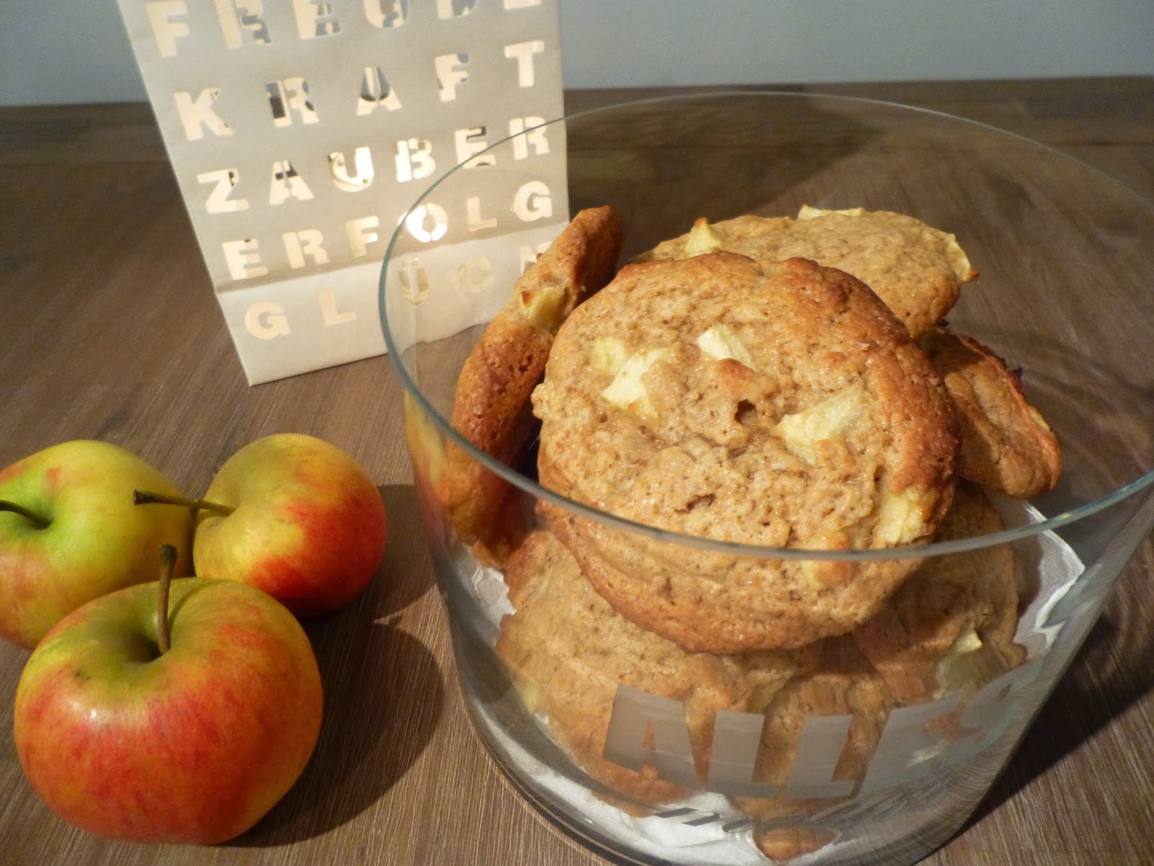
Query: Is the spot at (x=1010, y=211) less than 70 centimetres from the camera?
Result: Yes.
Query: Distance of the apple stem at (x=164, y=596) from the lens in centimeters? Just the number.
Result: 28.1
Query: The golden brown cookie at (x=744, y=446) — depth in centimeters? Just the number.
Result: 25.1
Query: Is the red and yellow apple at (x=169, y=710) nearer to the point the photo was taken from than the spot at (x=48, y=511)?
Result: Yes.
